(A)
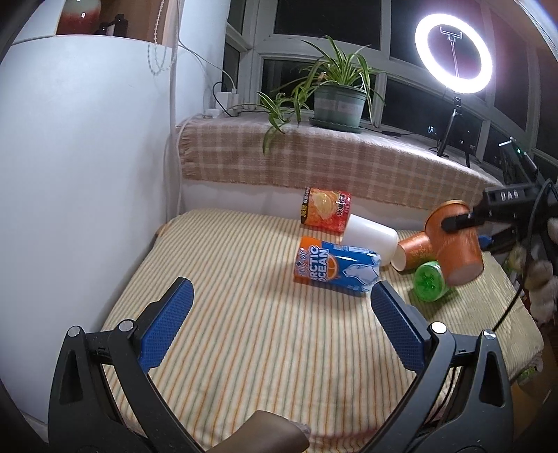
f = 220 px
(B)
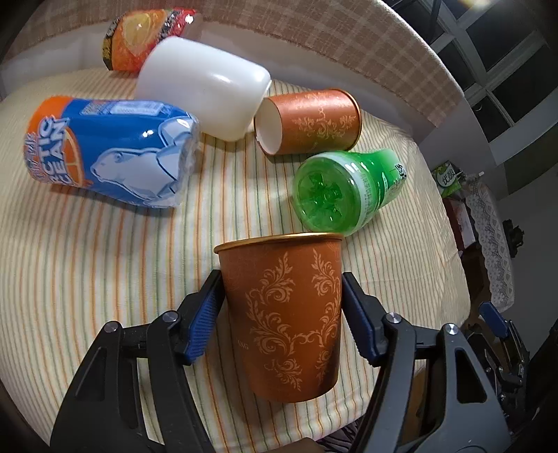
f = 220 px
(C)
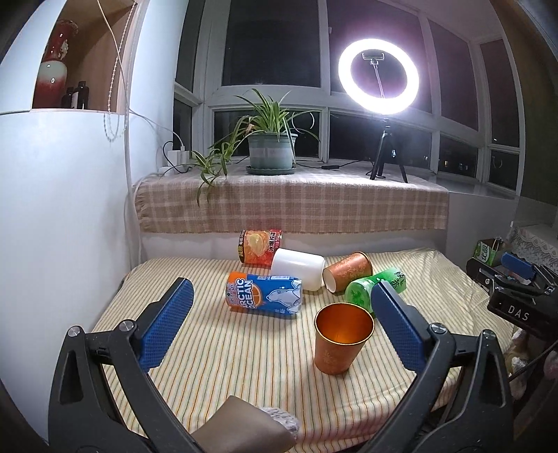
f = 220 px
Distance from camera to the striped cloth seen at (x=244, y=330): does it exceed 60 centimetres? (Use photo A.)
nope
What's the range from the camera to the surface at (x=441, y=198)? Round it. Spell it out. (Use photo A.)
forty-four centimetres
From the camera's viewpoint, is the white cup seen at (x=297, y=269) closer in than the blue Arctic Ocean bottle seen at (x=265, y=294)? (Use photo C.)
nope
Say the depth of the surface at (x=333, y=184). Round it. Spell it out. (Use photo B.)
fourteen centimetres
